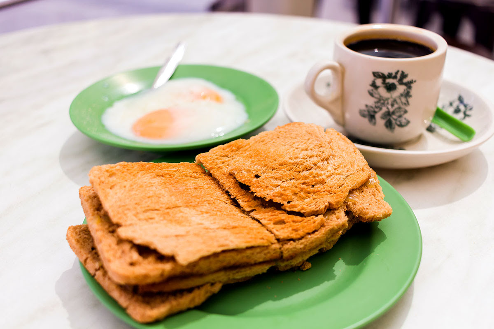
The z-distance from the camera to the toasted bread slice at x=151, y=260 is 30 cm.
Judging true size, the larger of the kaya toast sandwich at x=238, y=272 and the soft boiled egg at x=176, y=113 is the kaya toast sandwich.
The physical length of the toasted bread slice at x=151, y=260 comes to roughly 10 cm.
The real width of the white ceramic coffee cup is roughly 9 cm.
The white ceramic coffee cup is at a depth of 41 cm.
